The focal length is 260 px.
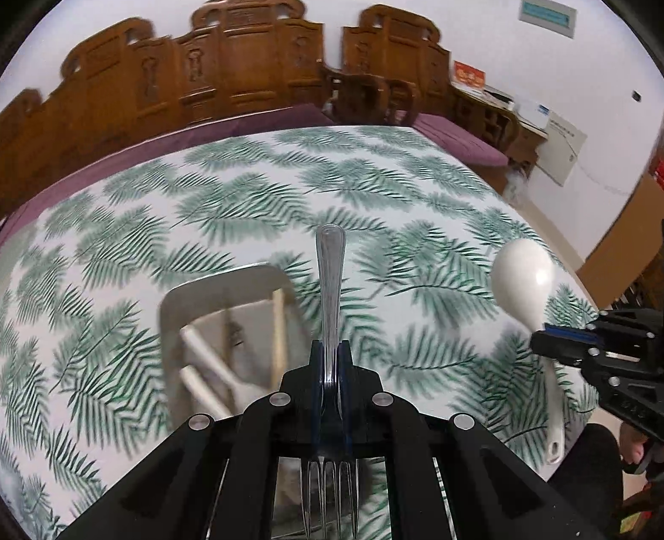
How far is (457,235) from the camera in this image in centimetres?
36.7

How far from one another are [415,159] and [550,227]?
150.0 centimetres

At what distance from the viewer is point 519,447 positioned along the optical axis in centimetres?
17.0

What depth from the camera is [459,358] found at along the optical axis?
0.238m

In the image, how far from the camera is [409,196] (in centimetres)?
41.7

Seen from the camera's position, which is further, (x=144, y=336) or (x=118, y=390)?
(x=144, y=336)

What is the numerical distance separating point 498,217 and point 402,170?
0.696 ft

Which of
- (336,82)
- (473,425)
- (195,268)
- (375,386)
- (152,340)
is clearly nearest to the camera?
(473,425)

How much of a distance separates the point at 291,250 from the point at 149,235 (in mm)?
220

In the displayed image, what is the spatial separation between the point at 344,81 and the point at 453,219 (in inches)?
30.93

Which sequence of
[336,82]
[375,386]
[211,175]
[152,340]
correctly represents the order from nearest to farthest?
1. [375,386]
2. [152,340]
3. [211,175]
4. [336,82]

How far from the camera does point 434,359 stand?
23.7cm

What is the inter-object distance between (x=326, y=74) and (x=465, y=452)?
1292mm

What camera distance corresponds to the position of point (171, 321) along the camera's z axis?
202 mm

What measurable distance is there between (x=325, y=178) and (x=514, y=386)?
413 millimetres

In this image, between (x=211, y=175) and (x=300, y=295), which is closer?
(x=300, y=295)

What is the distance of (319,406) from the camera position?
0.077 meters

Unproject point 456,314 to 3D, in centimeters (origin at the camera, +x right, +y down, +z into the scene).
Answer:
(14.4, 4.9, 27.4)

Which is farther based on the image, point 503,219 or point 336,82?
point 336,82

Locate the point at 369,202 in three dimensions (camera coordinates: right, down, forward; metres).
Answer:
(0.057, -0.105, 0.393)

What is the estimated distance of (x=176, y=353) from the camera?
197mm

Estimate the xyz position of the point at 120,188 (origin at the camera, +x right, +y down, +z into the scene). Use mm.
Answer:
(-440, -177, 396)

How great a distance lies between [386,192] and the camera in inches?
16.49
